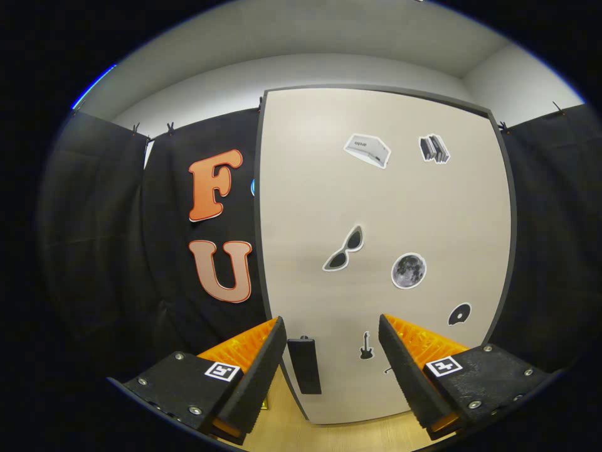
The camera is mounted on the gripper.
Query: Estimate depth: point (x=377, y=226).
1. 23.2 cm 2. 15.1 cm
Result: 1
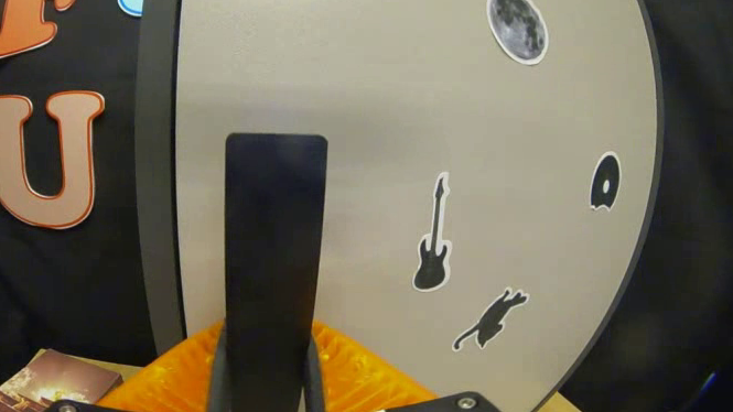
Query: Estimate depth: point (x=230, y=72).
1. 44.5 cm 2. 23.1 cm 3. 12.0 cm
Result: 3
